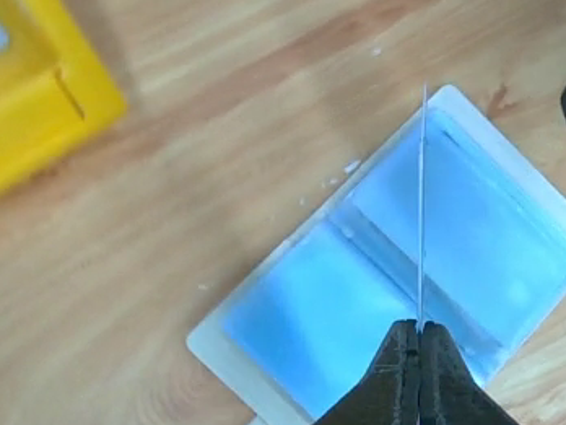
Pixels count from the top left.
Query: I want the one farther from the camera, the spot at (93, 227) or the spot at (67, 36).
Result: the spot at (93, 227)
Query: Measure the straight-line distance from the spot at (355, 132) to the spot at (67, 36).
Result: about 11.8 centimetres
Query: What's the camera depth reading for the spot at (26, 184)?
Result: about 30.0 centimetres
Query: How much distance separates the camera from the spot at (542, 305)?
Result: about 28.7 centimetres
